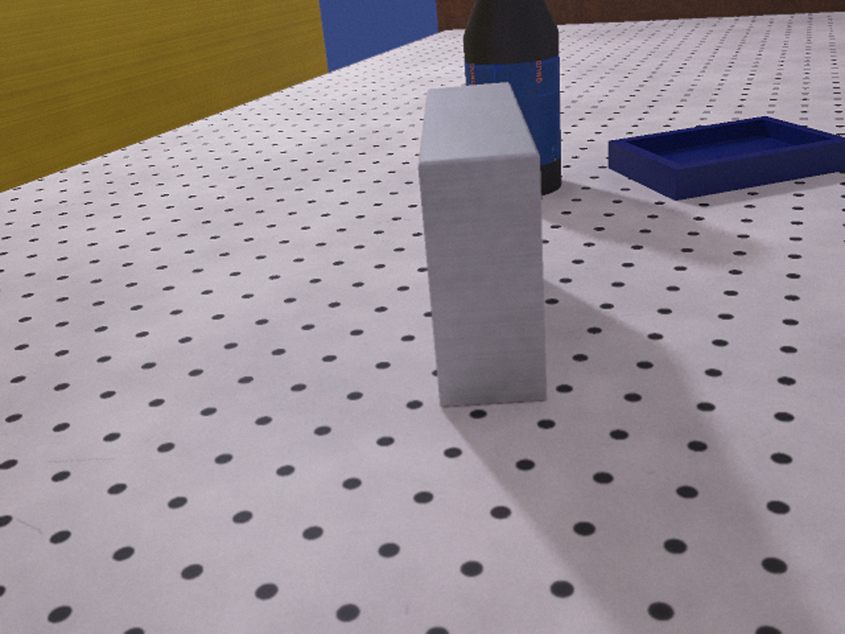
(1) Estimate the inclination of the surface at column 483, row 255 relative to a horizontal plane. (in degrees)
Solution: 90
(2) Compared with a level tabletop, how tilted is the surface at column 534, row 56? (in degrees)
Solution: 89
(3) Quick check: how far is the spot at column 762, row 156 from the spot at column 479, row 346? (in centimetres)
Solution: 22.5
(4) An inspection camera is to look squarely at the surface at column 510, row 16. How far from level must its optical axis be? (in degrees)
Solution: 24
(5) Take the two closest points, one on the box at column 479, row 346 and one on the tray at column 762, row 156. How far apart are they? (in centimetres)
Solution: 9.9
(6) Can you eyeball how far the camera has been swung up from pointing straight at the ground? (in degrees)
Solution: 65
